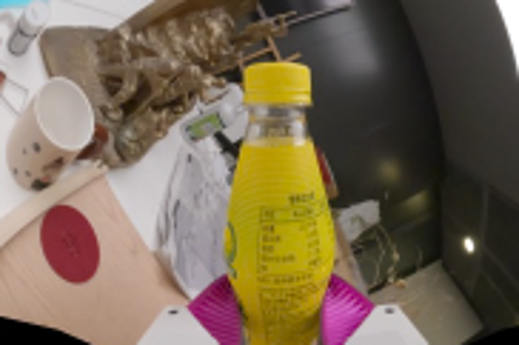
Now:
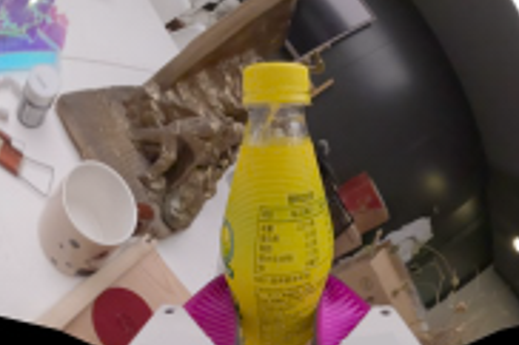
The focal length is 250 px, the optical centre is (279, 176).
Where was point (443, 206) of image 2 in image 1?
[394, 193]
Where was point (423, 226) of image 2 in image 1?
[371, 209]
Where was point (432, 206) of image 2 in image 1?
[383, 191]
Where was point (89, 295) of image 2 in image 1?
[39, 207]
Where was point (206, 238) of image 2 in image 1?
[153, 176]
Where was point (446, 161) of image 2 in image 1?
[402, 149]
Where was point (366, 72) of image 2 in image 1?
[335, 52]
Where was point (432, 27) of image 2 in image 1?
[411, 21]
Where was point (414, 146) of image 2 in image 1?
[372, 130]
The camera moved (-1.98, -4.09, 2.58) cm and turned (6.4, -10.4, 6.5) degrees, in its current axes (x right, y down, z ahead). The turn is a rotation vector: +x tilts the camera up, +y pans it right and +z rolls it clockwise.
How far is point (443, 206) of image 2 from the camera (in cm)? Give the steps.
Match in image 1: (394, 193)
Lens distortion: too large to triangulate
Depth ≈ 242.7 cm
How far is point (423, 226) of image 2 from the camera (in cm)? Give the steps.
Match in image 1: (371, 209)
Lens distortion: too large to triangulate
Depth ≈ 203.1 cm
